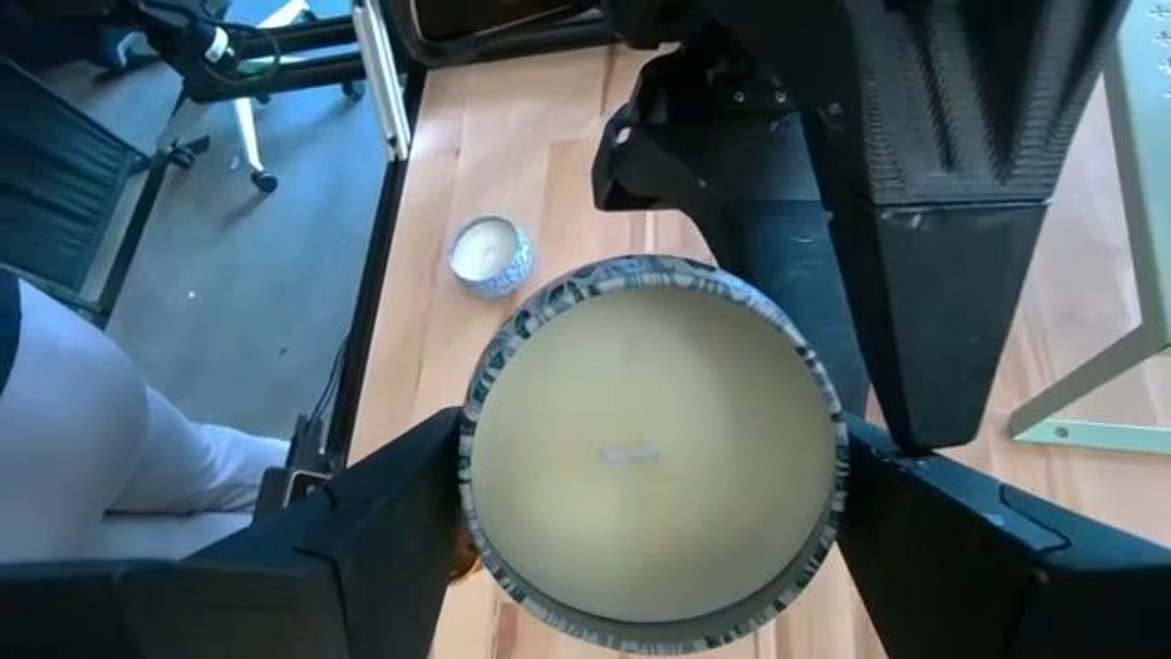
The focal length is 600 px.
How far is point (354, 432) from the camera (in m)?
0.465
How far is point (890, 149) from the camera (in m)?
0.073
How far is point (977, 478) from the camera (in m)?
0.078
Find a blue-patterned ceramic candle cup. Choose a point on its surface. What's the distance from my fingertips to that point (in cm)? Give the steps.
Where the fingertips would meet: pixel (654, 431), depth ≈ 10.9 cm
Blue-patterned ceramic candle cup: pixel (652, 429), depth ≈ 9.5 cm
Forward = object depth - fingertip depth = 9.5 - 10.9 = -1.4 cm
Right of the fingertips ≈ -0.2 cm
Down from the fingertips ≈ -0.3 cm
Total distance = √(forward² + right² + down²) = √((-1.4)² + (-0.2)² + (-0.3)²) = 1.4 cm
